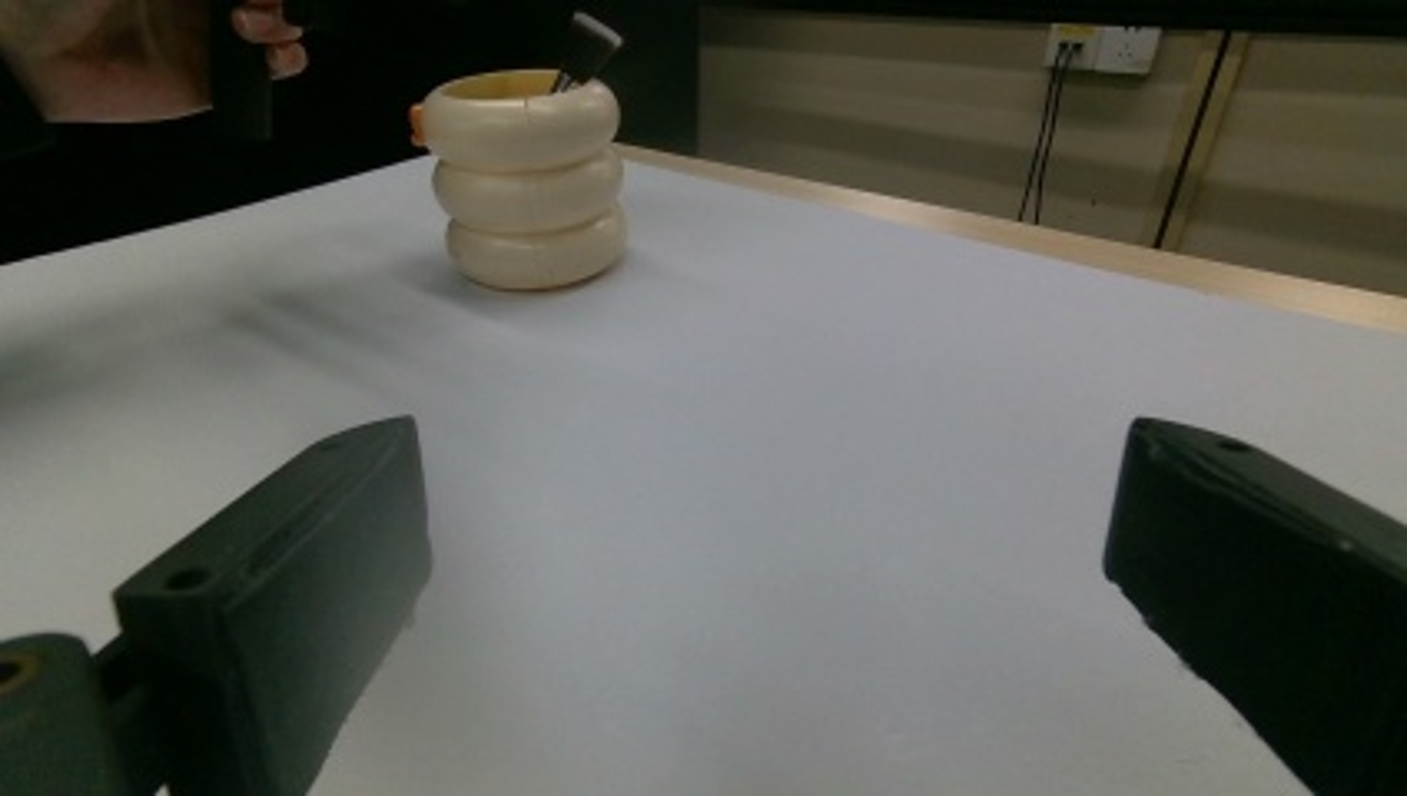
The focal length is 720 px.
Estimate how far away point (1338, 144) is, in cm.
113.2
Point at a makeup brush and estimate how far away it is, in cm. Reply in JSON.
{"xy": [592, 41], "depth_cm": 36.7}
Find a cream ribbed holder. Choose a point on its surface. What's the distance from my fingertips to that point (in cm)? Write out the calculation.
Where the fingertips would meet: at (758, 438), depth ≈ 11.2 cm
Cream ribbed holder: at (529, 174), depth ≈ 35.4 cm
Ahead = object depth - fingertip depth = 35.4 - 11.2 = 24.2 cm
Right of the fingertips ≈ -9.4 cm
Down from the fingertips ≈ -11.6 cm
Distance = sqrt(ahead^2 + right^2 + down^2) = sqrt(24.2^2 + (-9.4)^2 + (-11.6)^2) = 28.4 cm
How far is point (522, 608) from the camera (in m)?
0.211
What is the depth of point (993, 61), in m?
1.329
